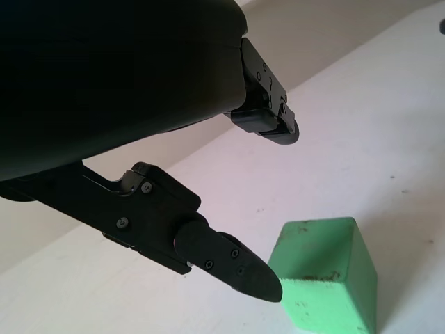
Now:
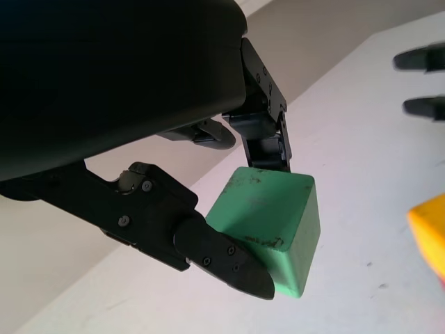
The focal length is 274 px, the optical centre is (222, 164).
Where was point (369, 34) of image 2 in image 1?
[418, 0]
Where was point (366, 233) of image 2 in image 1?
[404, 152]
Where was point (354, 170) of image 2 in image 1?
[394, 104]
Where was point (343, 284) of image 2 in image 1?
[375, 194]
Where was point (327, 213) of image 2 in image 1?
[361, 141]
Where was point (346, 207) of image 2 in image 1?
[382, 134]
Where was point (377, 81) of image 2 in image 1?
[425, 34]
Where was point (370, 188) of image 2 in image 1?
[410, 116]
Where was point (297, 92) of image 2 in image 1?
[333, 54]
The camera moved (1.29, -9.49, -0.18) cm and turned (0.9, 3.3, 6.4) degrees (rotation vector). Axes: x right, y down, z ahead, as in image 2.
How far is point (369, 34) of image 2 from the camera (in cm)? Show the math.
Same point in image 1: (418, 0)
Lens distortion: small
Corrected for the turn = (418, 0) rotated by (-0.9, -3.3, -6.4) degrees = (375, -7)
Shift in y = -7 - 34 = -41 px
Pixels from centre = -7 - 164 = -171 px
Depth = (focal length * move down - pixels from centre * move ahead) / shift = (274 * (-9.49) - (-171) * (-0.18)) / (-41) = (-2600.26 - 30.78) / (-41) = -2631.04 / (-41) = 64.2 cm
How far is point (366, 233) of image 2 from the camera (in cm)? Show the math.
Same point in image 1: (404, 152)
Lens distortion: small
Corrected for the turn = (404, 152) rotated by (-0.9, -3.3, -6.4) degrees = (380, 138)
Shift in y = 138 - 233 = -95 px
Pixels from centre = 138 - 164 = -26 px
Depth = (focal length * move down - pixels from centre * move ahead) / shift = (274 * (-9.49) - (-26) * (-0.18)) / (-95) = (-2600.26 - 4.68) / (-95) = -2604.94 / (-95) = 27.4 cm
